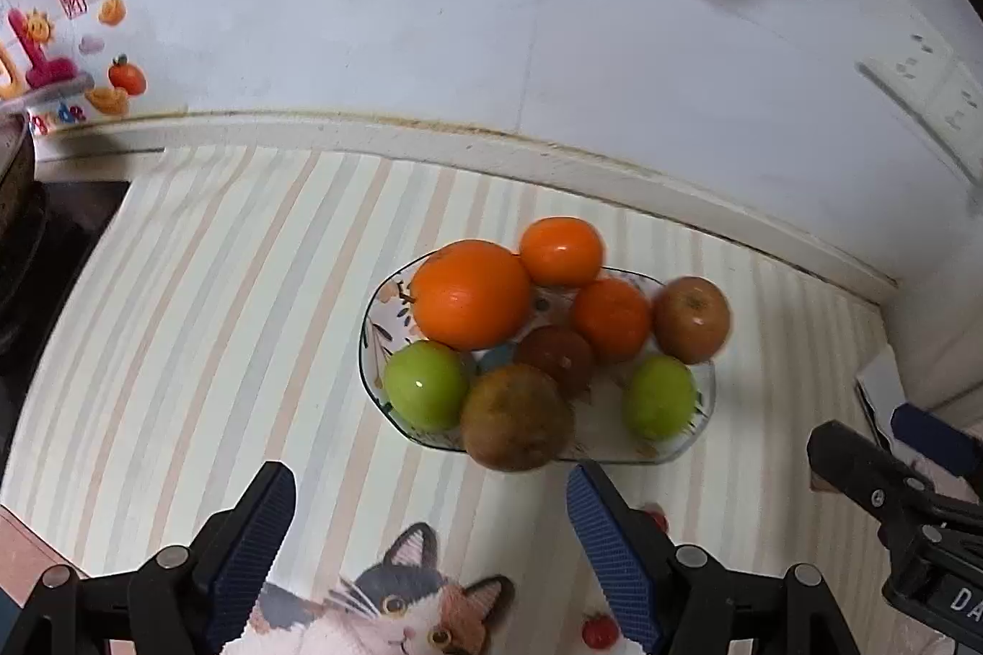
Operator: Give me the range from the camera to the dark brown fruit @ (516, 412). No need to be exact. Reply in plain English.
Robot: The estimated depth of the dark brown fruit @ (516, 412) from the camera is 9 in.
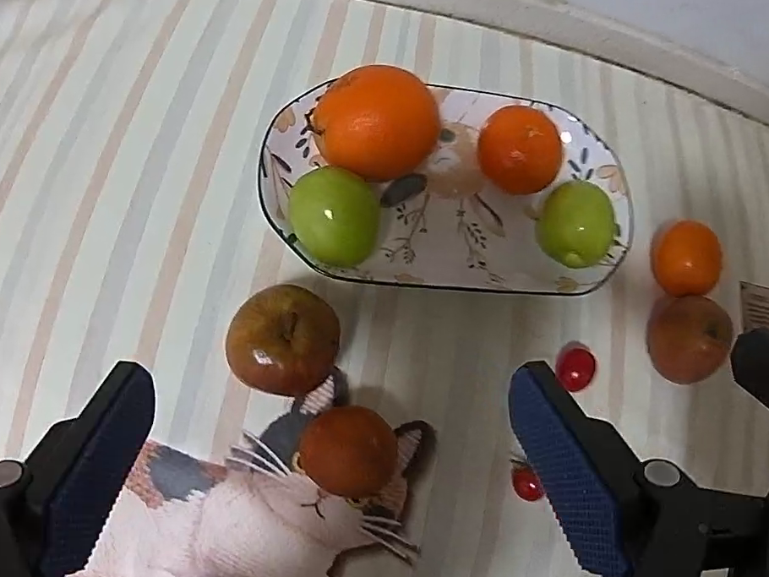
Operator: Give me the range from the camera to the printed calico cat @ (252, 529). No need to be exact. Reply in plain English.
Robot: The estimated depth of the printed calico cat @ (252, 529) from the camera is 11 in.
